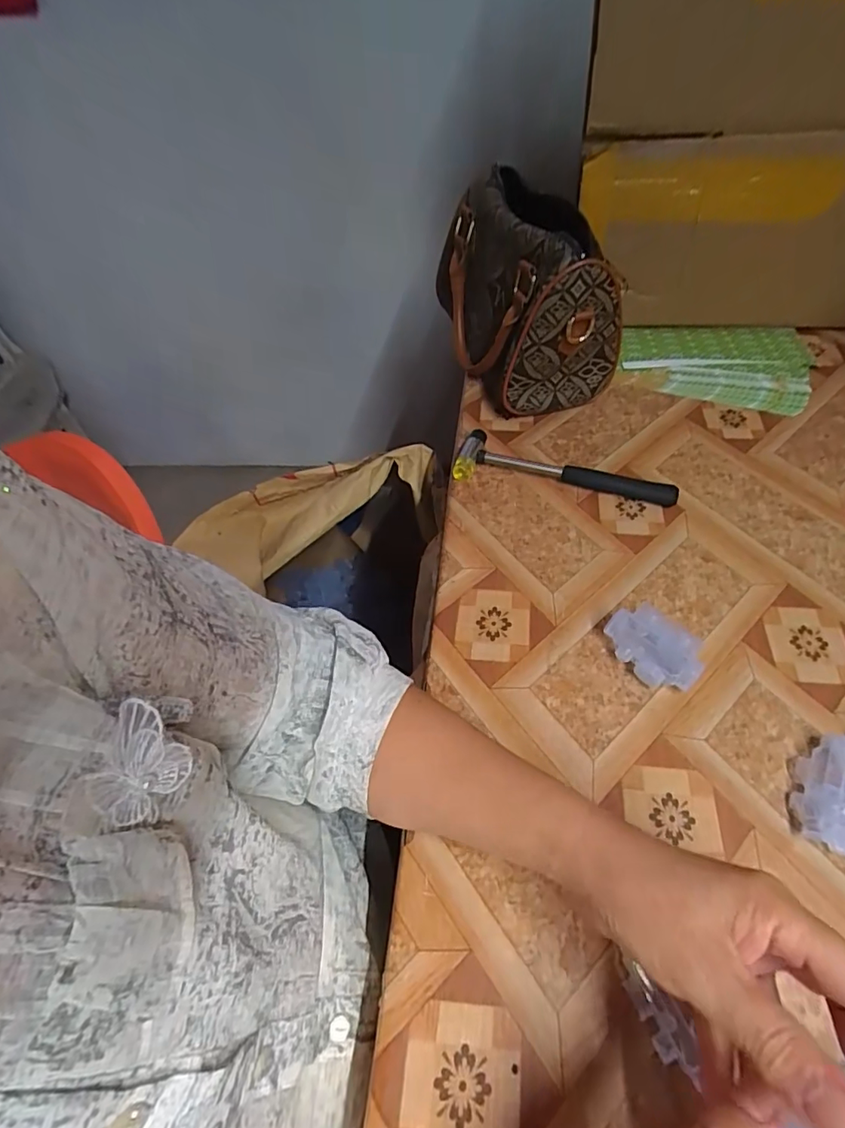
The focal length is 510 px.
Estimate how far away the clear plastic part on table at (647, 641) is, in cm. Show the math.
Opposite edges: (611, 616), (696, 680)
Real span ≈ 7.9 cm
Span in the image = √((696 − 611)² + (680 − 616)²) = 106 px
Depth = focal length × real span ÷ span in the image = 510 × 7.9 ÷ 106 = 38.0 cm
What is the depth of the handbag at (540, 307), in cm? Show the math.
Opposite edges: (508, 165), (508, 418)
Real span ≈ 28.1 cm
Span in the image = 418 − 165 = 253 px
Depth = focal length × real span ÷ span in the image = 510 × 28.1 ÷ 253 = 56.6 cm
